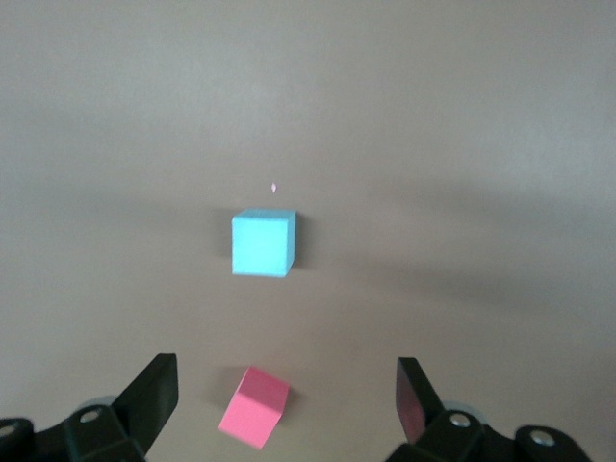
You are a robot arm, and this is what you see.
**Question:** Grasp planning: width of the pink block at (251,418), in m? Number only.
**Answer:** 0.062

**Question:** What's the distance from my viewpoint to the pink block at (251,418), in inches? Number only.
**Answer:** 17.9

